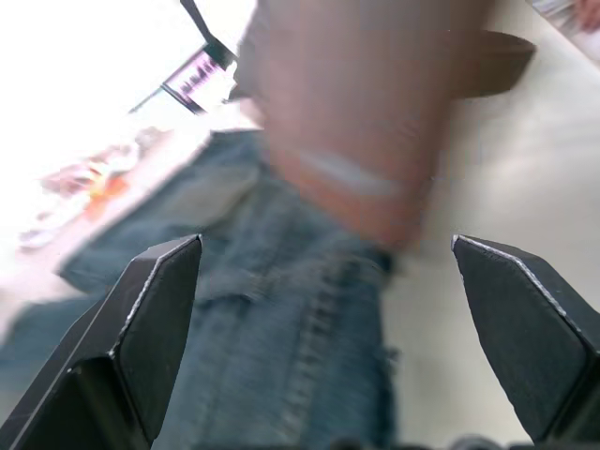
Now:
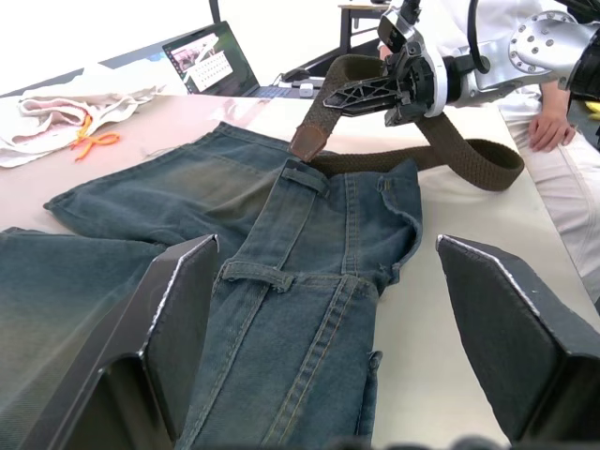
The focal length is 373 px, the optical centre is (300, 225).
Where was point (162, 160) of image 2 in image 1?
[159, 190]
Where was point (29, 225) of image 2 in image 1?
[47, 299]
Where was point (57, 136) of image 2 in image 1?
[74, 202]
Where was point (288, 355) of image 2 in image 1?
[269, 382]
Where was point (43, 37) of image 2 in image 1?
[55, 118]
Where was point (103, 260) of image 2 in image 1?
hidden
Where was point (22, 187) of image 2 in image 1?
[47, 261]
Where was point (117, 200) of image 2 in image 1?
[117, 246]
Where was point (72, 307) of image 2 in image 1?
hidden
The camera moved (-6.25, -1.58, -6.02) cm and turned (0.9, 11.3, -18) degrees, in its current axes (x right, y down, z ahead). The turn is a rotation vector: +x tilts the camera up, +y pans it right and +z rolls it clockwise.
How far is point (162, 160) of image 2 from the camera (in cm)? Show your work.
Match in image 1: (159, 190)
Lens distortion: small
Corrected for the turn = (159, 190) rotated by (-0.9, -11.3, 18) degrees = (88, 135)
Disparity in x = 88 − 162 = -74 px
Pixels from centre = 88 − 300 = -212 px
Depth = (focal length × move right − pixels from centre × move ahead) ÷ disparity = (373 × (-6.25) − (-212) × (-6.02)) ÷ (-74) = (-2331.25 − 1276.24) ÷ (-74) = -3607.49 ÷ (-74) = 48.7 cm
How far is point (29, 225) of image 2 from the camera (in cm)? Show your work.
Match in image 1: (47, 299)
Lens distortion: small
Corrected for the turn = (47, 299) rotated by (-0.9, -11.3, 18) degrees = (-93, 209)
Disparity in x = -93 − 29 = -122 px
Pixels from centre = -93 − 300 = -393 px
Depth = (focal length × move right − pixels from centre × move ahead) ÷ disparity = (373 × (-6.25) − (-393) × (-6.02)) ÷ (-122) = (-2331.25 − 2365.86) ÷ (-122) = -4697.11 ÷ (-122) = 38.5 cm
